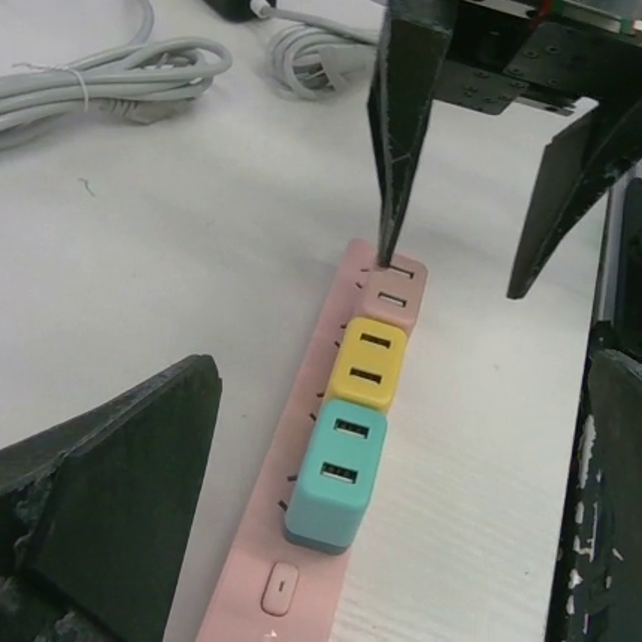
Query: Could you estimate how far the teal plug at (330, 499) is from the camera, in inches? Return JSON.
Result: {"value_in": 8}
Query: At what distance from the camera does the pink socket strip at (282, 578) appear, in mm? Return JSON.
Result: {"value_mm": 233}
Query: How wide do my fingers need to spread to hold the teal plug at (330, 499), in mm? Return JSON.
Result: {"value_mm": 25}
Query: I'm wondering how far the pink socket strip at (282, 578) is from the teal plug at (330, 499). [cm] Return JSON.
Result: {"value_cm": 5}
